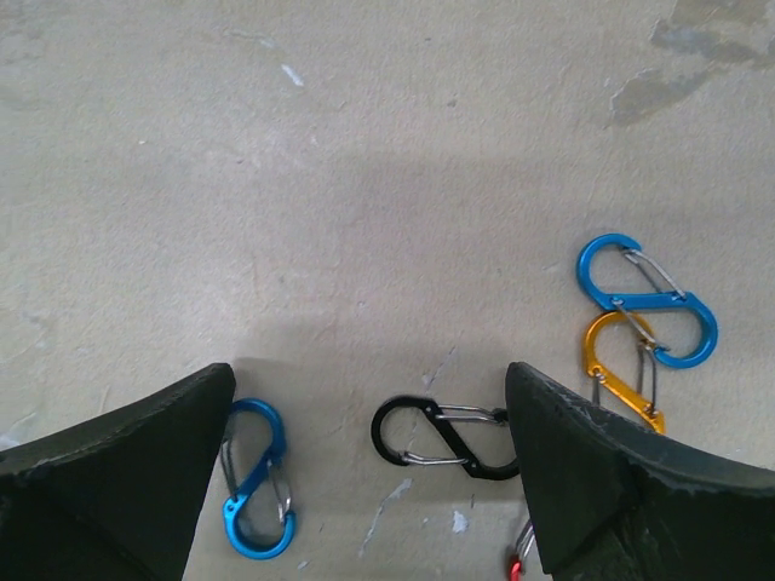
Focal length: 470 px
Operator: If you ran np.flipud on the photo, which side would the blue clip seen at (270, 465) appear on, right or left?
Robot: Left
Operator: If the blue clip seen at (270, 465) were spun around to face directly away from the black clip seen at (497, 416), which side of the picture would it be facing, right or left?
Robot: Left
